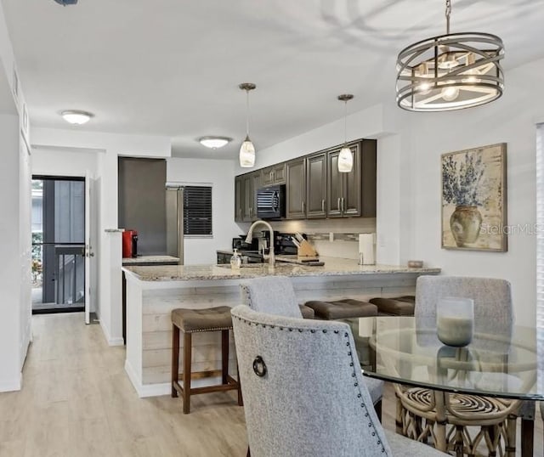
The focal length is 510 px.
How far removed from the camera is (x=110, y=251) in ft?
18.6

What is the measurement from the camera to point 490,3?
271cm

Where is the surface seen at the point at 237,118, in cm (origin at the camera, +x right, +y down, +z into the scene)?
(-36, -115, 539)

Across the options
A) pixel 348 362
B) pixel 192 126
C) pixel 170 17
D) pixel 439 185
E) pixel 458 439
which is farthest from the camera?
pixel 192 126

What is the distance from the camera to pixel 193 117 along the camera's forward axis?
17.6ft

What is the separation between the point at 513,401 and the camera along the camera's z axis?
2.39m

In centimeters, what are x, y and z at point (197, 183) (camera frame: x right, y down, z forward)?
(-121, -74, 836)

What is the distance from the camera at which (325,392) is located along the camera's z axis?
4.37ft

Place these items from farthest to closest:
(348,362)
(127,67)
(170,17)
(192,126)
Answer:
(192,126) → (127,67) → (170,17) → (348,362)

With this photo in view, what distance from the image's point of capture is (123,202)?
21.4ft

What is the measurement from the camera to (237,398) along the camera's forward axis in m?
3.74

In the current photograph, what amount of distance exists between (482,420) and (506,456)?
34 centimetres

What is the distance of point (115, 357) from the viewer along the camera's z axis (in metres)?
5.02

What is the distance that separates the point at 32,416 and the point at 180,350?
1.08 meters

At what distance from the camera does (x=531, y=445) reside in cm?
227

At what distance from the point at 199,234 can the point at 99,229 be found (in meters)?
1.88

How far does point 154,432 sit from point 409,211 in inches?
118

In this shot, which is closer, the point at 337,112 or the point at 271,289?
the point at 271,289

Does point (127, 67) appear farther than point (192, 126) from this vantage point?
No

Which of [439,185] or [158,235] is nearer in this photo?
[439,185]

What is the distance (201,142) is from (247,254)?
180 centimetres

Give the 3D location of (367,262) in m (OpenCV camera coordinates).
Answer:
(0.93, 0.32, 4.97)

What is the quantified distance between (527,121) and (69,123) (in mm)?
4480
